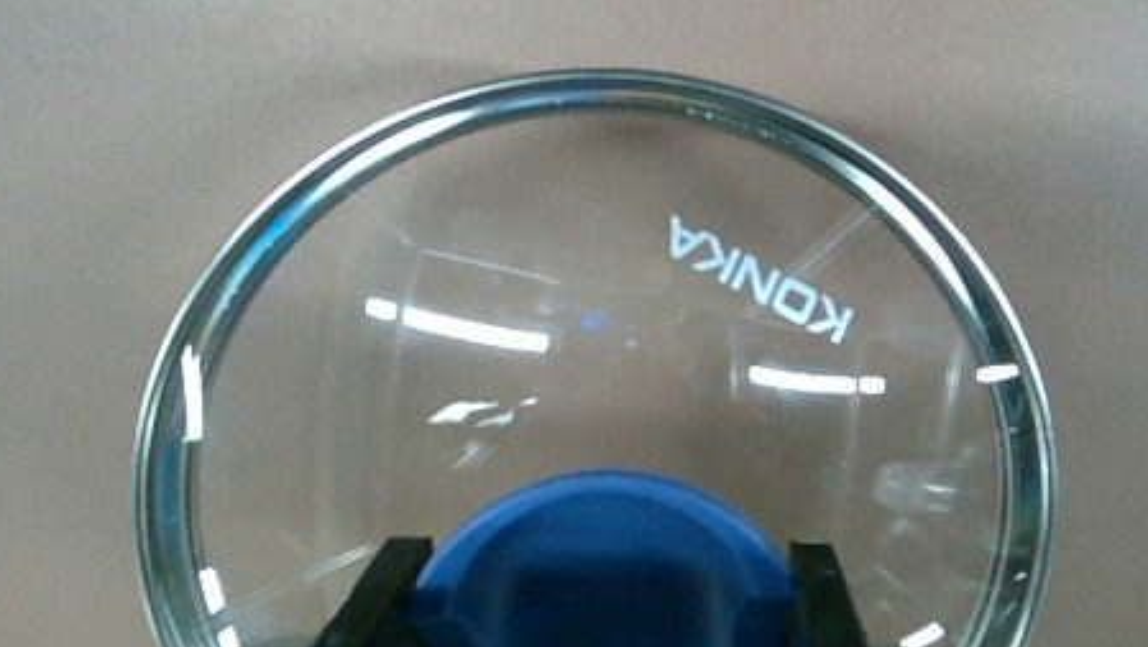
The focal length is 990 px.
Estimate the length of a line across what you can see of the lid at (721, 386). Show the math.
Real size ≈ 16.7 cm
Endpoints: (151, 375), (1040, 393)
Size in the image = √((1040 - 151)² + (393 - 375)²) = 889 px
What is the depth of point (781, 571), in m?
0.14
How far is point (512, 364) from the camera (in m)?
0.24
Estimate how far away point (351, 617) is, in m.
0.13
